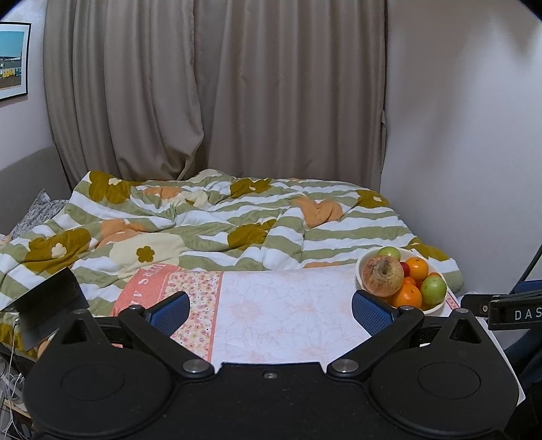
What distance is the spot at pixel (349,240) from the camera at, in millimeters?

938

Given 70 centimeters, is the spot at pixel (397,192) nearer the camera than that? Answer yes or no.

no

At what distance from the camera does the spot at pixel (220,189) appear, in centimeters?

124.5

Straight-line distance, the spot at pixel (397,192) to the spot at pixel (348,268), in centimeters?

100.1

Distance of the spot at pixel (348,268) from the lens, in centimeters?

52.1

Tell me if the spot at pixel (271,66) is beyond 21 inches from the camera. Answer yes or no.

yes

